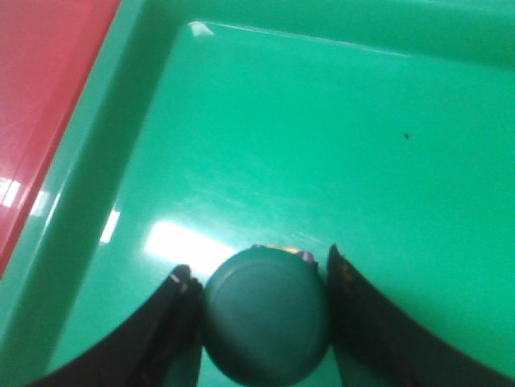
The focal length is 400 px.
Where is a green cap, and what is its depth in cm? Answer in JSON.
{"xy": [265, 326], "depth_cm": 9.8}
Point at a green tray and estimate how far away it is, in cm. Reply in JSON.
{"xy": [308, 125], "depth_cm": 21.8}
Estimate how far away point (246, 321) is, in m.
0.098
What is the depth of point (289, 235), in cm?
20.3
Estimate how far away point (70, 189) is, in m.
0.201
